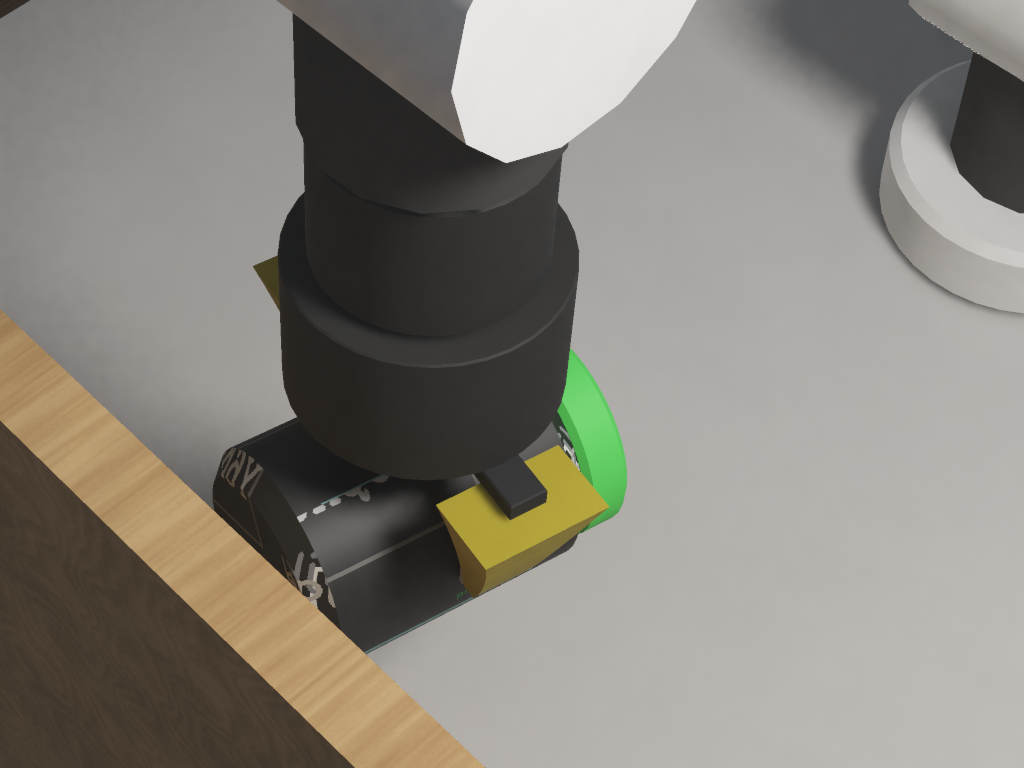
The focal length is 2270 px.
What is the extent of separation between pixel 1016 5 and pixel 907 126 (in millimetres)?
113

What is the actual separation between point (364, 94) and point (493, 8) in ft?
0.20

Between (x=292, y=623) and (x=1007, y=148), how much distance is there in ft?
1.45

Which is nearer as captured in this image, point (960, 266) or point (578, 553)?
point (578, 553)

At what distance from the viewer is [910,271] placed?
0.90 meters

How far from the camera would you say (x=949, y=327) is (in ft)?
2.89

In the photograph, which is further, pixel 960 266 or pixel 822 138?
pixel 822 138

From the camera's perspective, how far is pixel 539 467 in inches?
23.69

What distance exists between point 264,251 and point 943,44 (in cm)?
30.6

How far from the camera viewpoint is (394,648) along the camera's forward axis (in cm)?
79.5

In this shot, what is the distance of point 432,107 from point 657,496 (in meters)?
0.39

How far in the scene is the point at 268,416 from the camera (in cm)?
85.3

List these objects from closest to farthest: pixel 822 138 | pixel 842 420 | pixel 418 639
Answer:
pixel 418 639
pixel 842 420
pixel 822 138

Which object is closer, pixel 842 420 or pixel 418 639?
pixel 418 639

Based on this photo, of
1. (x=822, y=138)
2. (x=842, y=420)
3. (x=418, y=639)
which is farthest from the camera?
(x=822, y=138)

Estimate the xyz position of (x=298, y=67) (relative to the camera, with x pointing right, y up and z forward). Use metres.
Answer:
(-0.049, 0.072, 0.518)

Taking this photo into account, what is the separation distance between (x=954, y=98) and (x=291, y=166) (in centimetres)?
26.8

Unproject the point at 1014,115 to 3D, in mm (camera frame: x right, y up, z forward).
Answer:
(185, 99, 835)

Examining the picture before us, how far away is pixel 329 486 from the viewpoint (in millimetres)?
614

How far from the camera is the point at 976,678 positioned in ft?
2.60

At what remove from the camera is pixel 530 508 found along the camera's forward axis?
591 millimetres

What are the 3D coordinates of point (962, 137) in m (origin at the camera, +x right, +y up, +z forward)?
(0.173, 0.095, 0.872)

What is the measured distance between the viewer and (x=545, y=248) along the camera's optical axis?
1.831ft
